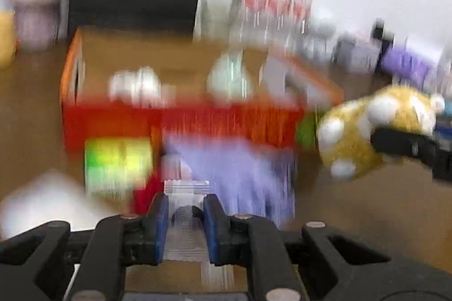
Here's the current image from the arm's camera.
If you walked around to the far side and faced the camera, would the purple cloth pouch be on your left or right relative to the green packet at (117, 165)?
left
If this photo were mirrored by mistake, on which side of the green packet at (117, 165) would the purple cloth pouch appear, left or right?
left
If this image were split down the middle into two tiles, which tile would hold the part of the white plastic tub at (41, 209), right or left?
left
